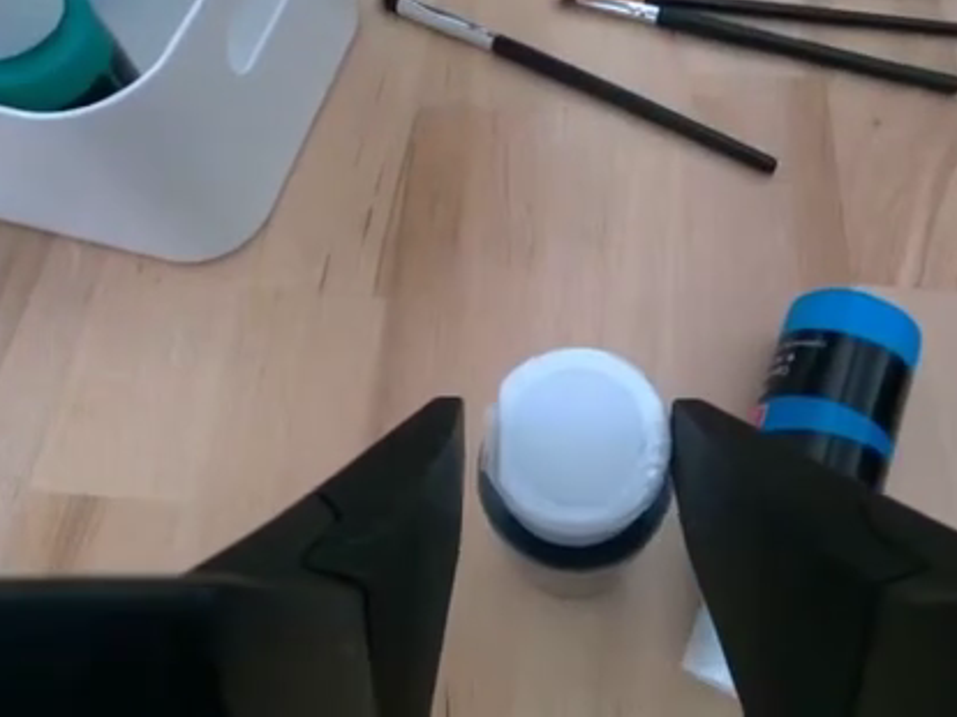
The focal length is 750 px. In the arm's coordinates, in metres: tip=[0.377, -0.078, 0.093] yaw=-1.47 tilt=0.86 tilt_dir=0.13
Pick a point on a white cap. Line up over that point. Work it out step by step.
White cap: pixel (572, 463)
Where the gripper would land: (572, 437)
Gap right in the picture ≈ -0.001 m
Gap up in the picture ≈ -0.006 m
Picture right, in the arm's axes = (cos(yaw), sin(yaw)) = (cos(-1.47), sin(-1.47)) = (0.101, -0.995)
Picture up, in the arm's axes = (-sin(yaw), cos(yaw)) = (0.995, 0.101)
Move = gap right * picture right + gap up * picture up = -0.001 * (0.101, -0.995) + (-0.006) * (0.995, 0.101) = (-0.006, 0.000) m
Target = tip + move = (0.377, -0.078) + (-0.006, 0.000) = (0.371, -0.078) m
Length of the move = sqrt((-0.006)^2 + 0.000^2) = 0.006 m
Already lined up (within 0.02 m)? 0.006 < 0.02, so yes
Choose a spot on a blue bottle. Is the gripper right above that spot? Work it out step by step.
Blue bottle: pixel (842, 371)
Where the gripper would land: (572, 437)
Gap right in the picture ≈ 0.068 m
Gap up in the picture ≈ 0.036 m
Picture right, in the arm's axes = (cos(yaw), sin(yaw)) = (cos(-1.47), sin(-1.47)) = (0.101, -0.995)
Picture up, in the arm's axes = (-sin(yaw), cos(yaw)) = (0.995, 0.101)
Move = gap right * picture right + gap up * picture up = 0.068 * (0.101, -0.995) + 0.036 * (0.995, 0.101) = (0.043, -0.064) m
Target = tip + move = (0.377, -0.078) + (0.043, -0.064) = (0.420, -0.142) m
Length of the move = sqrt(0.043^2 + (-0.064)^2) = 0.077 m
Lined up (within 0.02 m)? 0.077 >= 0.02, so no
